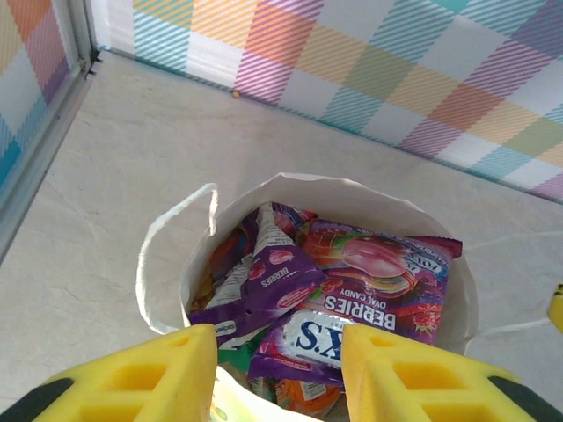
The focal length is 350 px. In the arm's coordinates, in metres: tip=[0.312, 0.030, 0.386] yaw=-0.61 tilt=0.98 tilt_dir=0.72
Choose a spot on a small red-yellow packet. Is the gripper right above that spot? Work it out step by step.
Small red-yellow packet: pixel (311, 399)
Where the gripper would land: (174, 382)
Offset right in the picture ≈ 0.088 m
Offset up in the picture ≈ -0.016 m
Picture right, in the arm's axes = (cos(yaw), sin(yaw)) = (cos(-0.61), sin(-0.61)) = (0.820, -0.573)
Picture up, in the arm's axes = (-sin(yaw), cos(yaw)) = (0.573, 0.820)
Move = offset right · picture right + offset up · picture up = 0.088 · (0.820, -0.573) + (-0.016) · (0.573, 0.820) = (0.063, -0.064) m
New position = tip + move = (0.312, 0.030) + (0.063, -0.064) = (0.375, -0.034) m
Length of the move = √(0.063² + (-0.064)²) = 0.090 m
Lined up (within 0.02 m)? 0.090 ≥ 0.02, so no
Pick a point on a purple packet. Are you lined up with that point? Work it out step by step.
Purple packet: pixel (284, 276)
Where the gripper would land: (174, 382)
Offset right in the picture ≈ 0.052 m
Offset up in the picture ≈ 0.065 m
Picture right, in the arm's axes = (cos(yaw), sin(yaw)) = (cos(-0.61), sin(-0.61)) = (0.820, -0.573)
Picture up, in the arm's axes = (-sin(yaw), cos(yaw)) = (0.573, 0.820)
Move = offset right · picture right + offset up · picture up = 0.052 · (0.820, -0.573) + 0.065 · (0.573, 0.820) = (0.080, 0.024) m
New position = tip + move = (0.312, 0.030) + (0.080, 0.024) = (0.392, 0.054) m
Length of the move = √(0.080² + 0.024²) = 0.084 m
Lined up (within 0.02 m)? 0.084 ≥ 0.02, so no
